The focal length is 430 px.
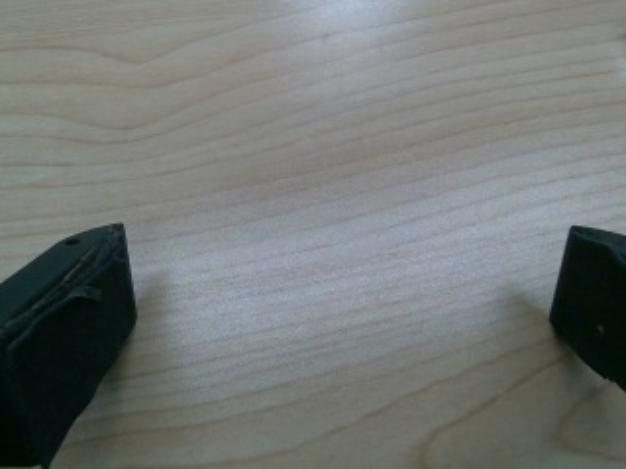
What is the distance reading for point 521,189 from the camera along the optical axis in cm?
10.9

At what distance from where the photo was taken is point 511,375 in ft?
0.296

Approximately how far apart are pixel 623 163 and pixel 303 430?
4.14 inches

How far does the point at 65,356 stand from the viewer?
63 mm

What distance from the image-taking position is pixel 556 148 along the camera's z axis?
0.377 feet

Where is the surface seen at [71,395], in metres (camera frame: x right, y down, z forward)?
(-0.038, 0.025, 0.065)

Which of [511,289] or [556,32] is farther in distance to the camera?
[556,32]

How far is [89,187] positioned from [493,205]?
4.03 inches

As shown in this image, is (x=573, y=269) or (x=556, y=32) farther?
(x=556, y=32)

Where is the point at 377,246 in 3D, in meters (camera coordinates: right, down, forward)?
(0.015, 0.003, 0.102)

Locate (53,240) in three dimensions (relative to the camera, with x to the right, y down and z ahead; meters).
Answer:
(-0.063, 0.001, 0.100)

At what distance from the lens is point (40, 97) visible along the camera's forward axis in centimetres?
11.8

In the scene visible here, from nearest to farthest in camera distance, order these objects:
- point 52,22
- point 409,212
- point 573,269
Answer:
point 573,269 < point 409,212 < point 52,22

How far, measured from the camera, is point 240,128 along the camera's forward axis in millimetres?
115

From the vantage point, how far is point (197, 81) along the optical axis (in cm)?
12.2

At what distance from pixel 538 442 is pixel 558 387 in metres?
0.012

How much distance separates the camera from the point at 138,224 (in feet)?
0.337

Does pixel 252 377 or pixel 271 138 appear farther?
pixel 271 138

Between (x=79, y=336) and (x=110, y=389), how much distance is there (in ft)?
0.089

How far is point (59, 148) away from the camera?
0.365 feet

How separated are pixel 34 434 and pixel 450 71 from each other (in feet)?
0.422

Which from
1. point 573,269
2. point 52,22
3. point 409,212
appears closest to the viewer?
point 573,269

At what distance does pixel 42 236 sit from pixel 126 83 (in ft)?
0.166
